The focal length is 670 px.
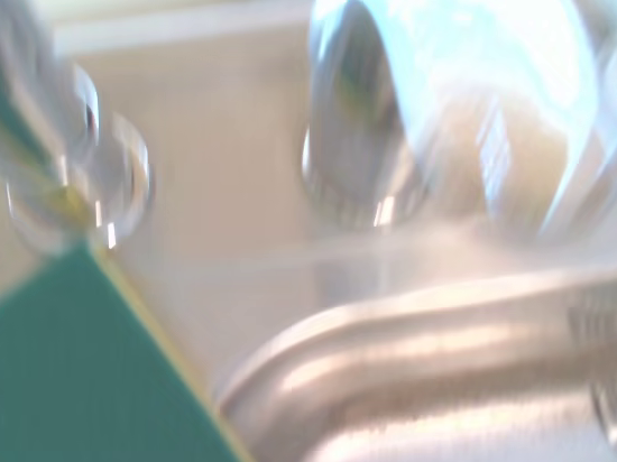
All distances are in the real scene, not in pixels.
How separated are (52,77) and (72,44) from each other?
91mm

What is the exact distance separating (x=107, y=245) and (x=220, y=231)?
39mm

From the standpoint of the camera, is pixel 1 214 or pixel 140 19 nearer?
pixel 1 214

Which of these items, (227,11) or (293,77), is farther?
(227,11)

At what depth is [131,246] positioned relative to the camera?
0.761 feet

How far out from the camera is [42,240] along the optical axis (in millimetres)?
226

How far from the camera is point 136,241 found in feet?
0.763

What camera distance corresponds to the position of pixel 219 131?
24.6cm

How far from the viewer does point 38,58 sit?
0.167m

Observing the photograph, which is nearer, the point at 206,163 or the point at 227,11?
the point at 206,163

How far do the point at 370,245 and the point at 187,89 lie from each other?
0.089 metres

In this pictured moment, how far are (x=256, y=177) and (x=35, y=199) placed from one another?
74 millimetres

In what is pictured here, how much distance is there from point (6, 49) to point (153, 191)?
88 millimetres

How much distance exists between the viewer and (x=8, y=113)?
168 millimetres

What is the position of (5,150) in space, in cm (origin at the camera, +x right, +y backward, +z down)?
(-8.1, -18.0, -2.2)

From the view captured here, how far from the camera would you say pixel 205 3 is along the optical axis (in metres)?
0.397

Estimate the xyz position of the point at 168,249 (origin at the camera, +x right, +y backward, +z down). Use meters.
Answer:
(-0.048, -0.233, 0.006)

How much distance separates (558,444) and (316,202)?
22.2 cm

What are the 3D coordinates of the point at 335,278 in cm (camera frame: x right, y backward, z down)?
(1.0, -23.5, 1.7)

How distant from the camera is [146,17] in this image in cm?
39.8

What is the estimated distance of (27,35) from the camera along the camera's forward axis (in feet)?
0.528
